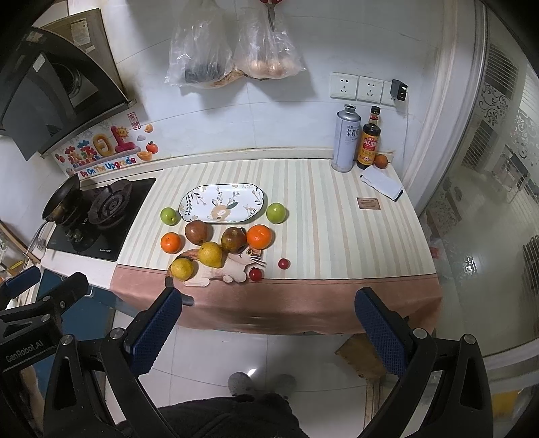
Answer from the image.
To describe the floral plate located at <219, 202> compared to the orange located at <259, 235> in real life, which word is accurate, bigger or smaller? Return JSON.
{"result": "bigger"}
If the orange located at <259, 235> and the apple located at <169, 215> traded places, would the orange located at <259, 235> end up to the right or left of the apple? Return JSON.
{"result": "left"}
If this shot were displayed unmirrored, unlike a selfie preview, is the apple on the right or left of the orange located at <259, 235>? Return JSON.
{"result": "left"}
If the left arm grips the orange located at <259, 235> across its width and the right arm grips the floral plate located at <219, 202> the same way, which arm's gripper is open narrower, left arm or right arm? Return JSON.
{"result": "left arm"}
